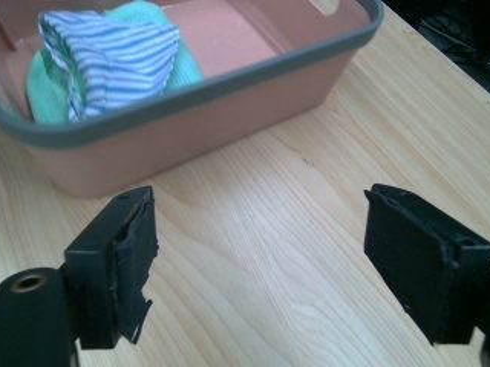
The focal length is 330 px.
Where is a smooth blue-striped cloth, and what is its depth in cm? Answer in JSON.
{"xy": [114, 55], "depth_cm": 26.0}
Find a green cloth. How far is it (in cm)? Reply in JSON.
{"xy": [46, 80], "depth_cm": 26.4}
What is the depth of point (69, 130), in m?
0.156
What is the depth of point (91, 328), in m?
0.068
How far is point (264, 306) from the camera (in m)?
0.216
